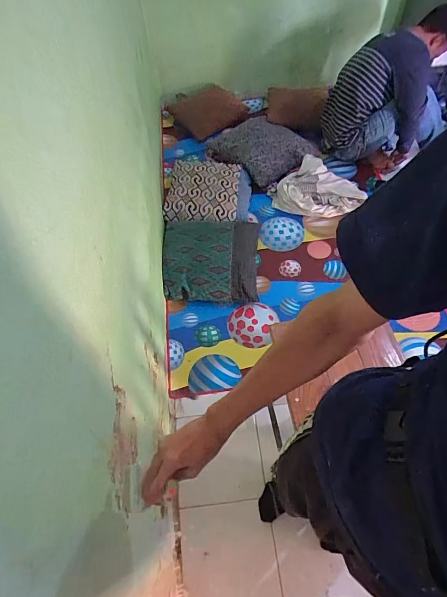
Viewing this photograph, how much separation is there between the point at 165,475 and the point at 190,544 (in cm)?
83.4

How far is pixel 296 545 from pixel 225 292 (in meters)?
0.933

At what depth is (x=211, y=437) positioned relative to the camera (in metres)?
0.512

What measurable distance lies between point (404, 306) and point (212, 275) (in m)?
1.250

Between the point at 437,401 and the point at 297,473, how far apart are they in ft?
0.916

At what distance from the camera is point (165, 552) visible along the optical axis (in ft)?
3.640

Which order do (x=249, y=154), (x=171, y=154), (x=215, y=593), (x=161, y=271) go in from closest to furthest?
(x=215, y=593), (x=161, y=271), (x=249, y=154), (x=171, y=154)

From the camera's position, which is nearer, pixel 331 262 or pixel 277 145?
pixel 331 262

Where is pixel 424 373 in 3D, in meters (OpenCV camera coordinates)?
(0.211, 0.079, 0.376)

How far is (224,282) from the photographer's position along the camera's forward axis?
1.535 metres

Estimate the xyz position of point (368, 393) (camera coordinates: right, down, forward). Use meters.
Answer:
(0.172, 0.113, 0.426)

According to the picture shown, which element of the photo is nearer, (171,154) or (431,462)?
(431,462)

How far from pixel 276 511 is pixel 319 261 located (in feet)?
3.396

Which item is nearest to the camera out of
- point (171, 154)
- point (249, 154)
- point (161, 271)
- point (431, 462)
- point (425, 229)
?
point (425, 229)

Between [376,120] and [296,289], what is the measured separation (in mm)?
964

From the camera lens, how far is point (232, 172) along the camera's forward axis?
1.876 meters

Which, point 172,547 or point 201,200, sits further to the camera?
point 201,200

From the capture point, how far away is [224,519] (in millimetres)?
1162

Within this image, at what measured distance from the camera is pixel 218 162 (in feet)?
6.493

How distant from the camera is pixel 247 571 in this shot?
110.2 cm

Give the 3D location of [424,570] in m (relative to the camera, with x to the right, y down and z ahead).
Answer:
(0.187, 0.253, 0.333)

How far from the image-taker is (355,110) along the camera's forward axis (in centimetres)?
172.0

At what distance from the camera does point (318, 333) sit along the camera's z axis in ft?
1.424
